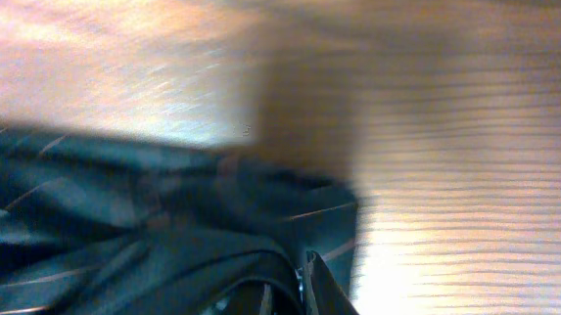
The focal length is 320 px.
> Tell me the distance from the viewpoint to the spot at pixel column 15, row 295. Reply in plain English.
The spot at pixel column 15, row 295 lies at roughly 13.8 centimetres from the camera.
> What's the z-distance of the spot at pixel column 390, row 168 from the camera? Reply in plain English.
In camera coordinates, the spot at pixel column 390, row 168 has a depth of 13.4 centimetres.
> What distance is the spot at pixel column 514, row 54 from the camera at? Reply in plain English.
The spot at pixel column 514, row 54 appears at a camera distance of 12.5 centimetres.
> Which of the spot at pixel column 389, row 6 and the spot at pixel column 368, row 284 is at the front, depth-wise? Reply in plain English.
In this photo, of the spot at pixel column 389, row 6 and the spot at pixel column 368, row 284, the one closer to the camera is the spot at pixel column 389, row 6.
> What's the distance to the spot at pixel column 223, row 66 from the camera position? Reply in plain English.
Seen from the camera, the spot at pixel column 223, row 66 lies at a depth of 12.7 centimetres.
